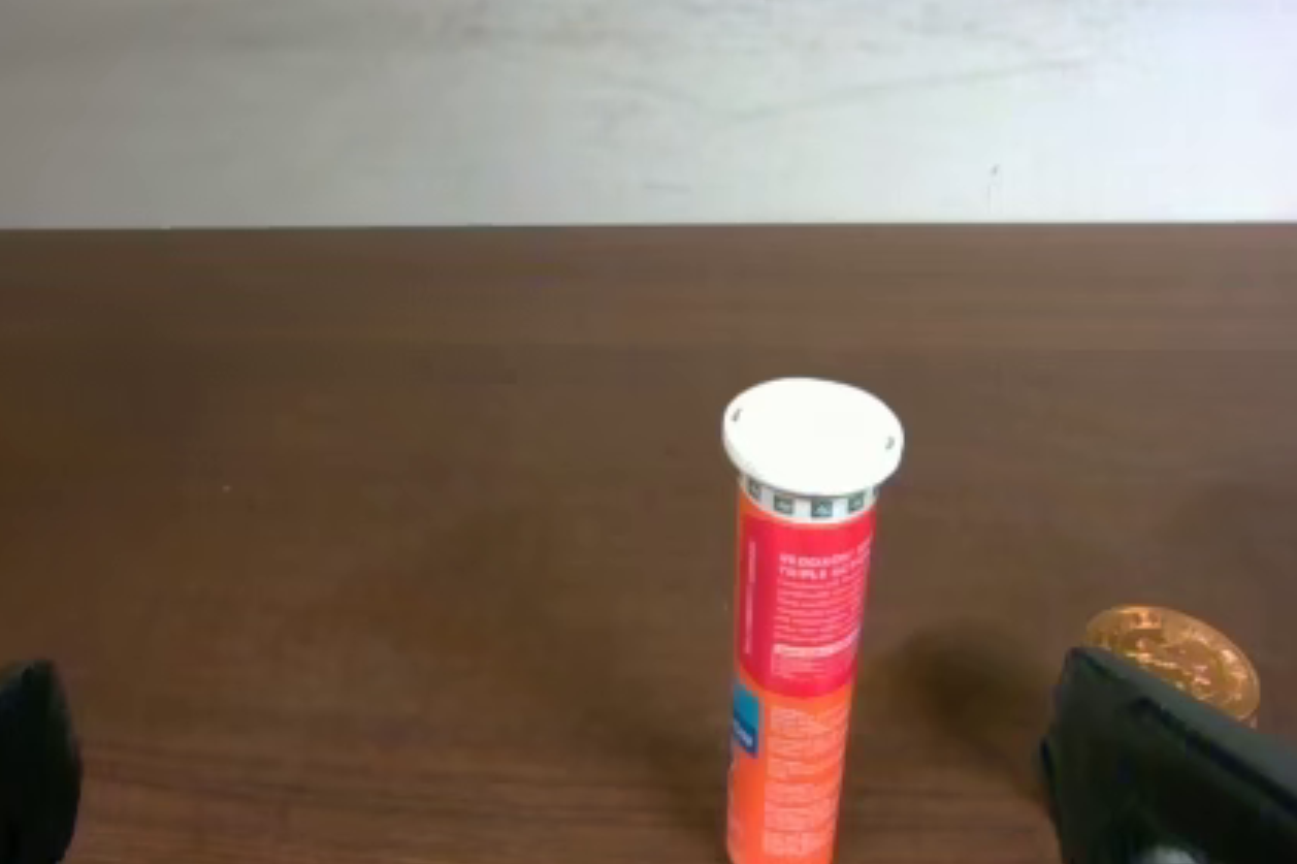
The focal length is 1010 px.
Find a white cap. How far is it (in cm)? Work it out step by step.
Location: (809, 432)
Endpoints: (725, 438), (902, 438)
Apparent size = 902 - 725 = 177 px
Physical size ≈ 3.2 cm
Depth = focal length · physical size / apparent size = 1010 · 3.2 / 177 = 18.3 cm
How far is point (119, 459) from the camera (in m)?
0.445
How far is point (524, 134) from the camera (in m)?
0.613
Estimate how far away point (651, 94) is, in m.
0.590
